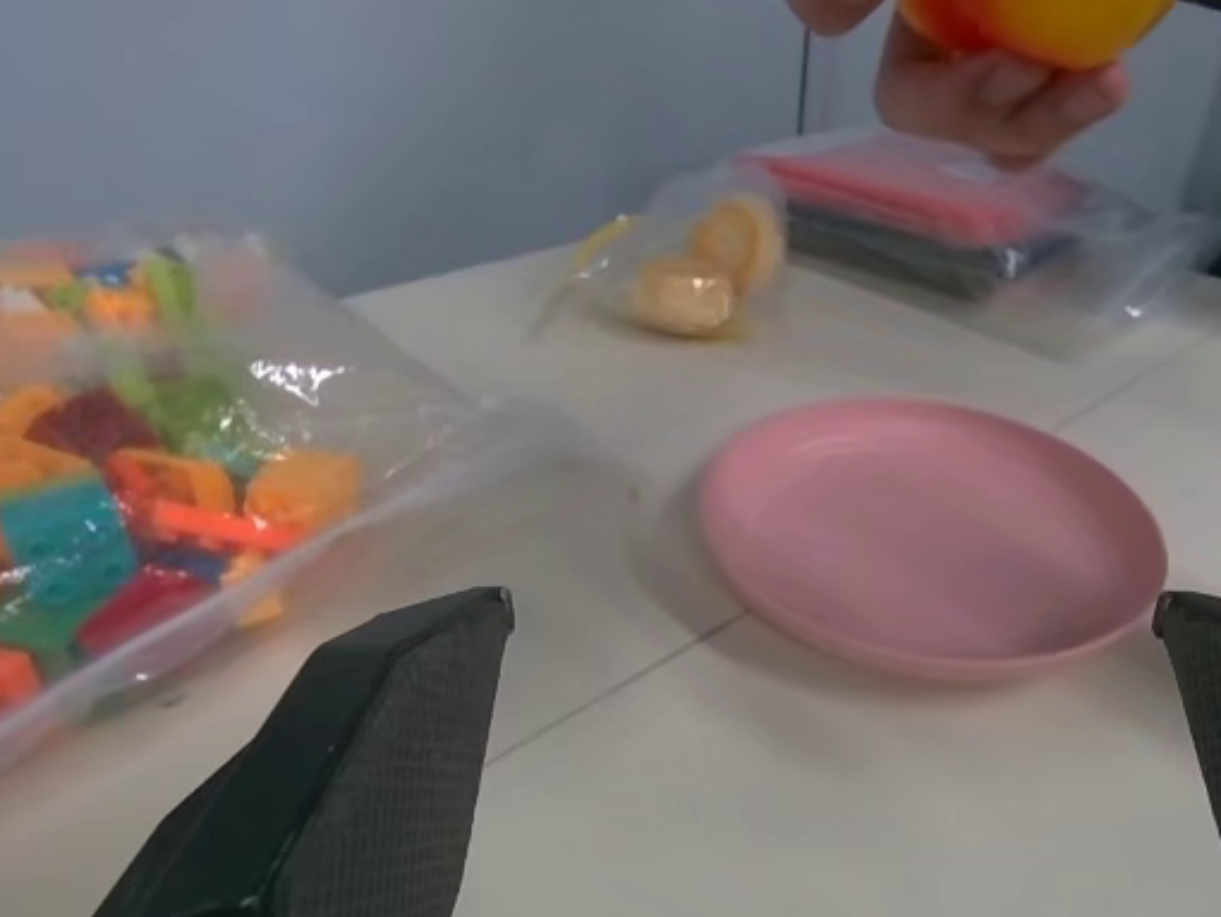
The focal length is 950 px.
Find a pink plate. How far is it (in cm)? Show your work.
Location: (927, 539)
Edges: (700, 495), (1160, 587)
Apparent size = sqrt((1160 - 700)^2 + (587 - 495)^2) = 469 px
True size: about 18.8 cm
Depth = focal length * true size / apparent size = 950 * 18.8 / 469 = 38.1 cm
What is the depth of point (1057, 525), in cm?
42.1
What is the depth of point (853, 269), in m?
0.685
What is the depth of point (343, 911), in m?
0.063
